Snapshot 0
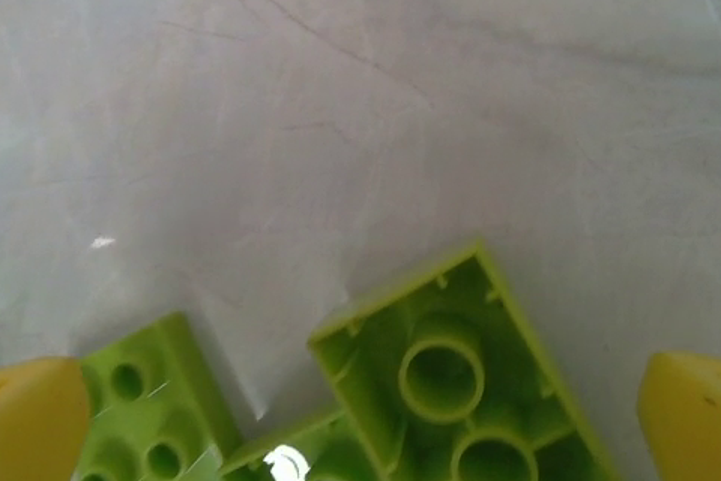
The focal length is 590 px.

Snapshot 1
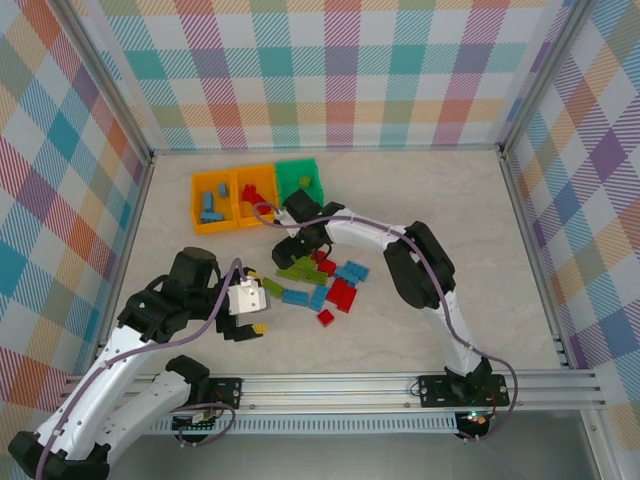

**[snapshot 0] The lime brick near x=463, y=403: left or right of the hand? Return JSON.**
{"estimate": "right"}

